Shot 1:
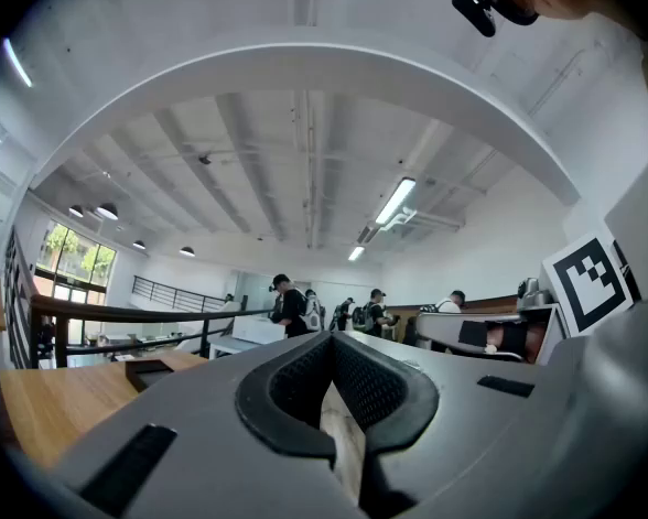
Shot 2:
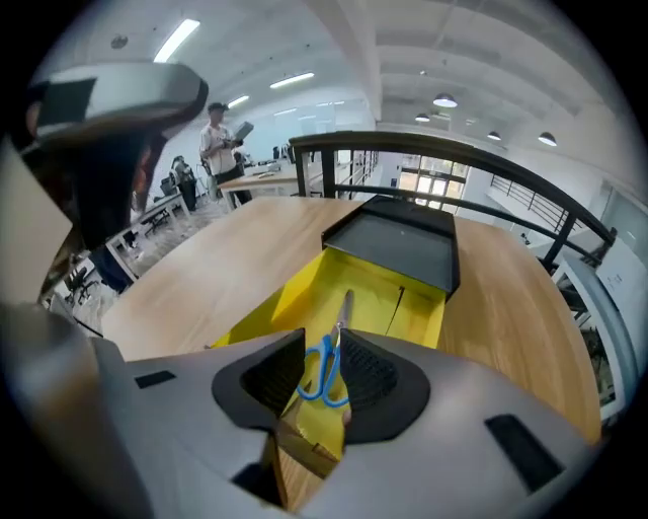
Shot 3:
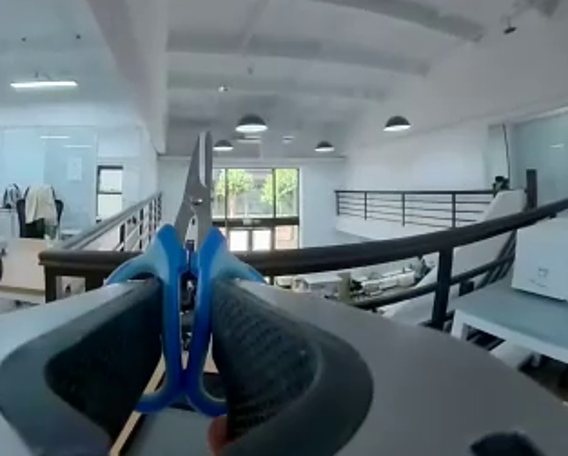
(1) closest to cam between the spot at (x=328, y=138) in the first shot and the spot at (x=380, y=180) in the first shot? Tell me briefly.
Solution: The spot at (x=328, y=138) in the first shot, it seems.
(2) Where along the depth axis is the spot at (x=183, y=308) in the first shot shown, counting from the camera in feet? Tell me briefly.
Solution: That's 17 ft.
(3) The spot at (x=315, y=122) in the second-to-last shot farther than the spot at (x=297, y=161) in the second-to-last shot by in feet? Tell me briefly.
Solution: Something like 11 ft.
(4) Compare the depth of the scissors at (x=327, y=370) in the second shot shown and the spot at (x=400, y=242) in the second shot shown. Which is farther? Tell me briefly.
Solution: That would be the spot at (x=400, y=242) in the second shot shown.
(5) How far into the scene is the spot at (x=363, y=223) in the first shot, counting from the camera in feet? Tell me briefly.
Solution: 14 ft, roughly.
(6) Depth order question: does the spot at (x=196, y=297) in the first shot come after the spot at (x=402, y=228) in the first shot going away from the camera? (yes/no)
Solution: Yes
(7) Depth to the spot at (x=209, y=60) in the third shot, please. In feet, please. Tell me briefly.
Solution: That's 13 ft.
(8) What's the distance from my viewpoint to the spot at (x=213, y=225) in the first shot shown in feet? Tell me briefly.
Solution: 18 ft from the camera.
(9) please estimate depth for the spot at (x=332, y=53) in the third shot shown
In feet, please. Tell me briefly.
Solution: Looks like 14 ft.
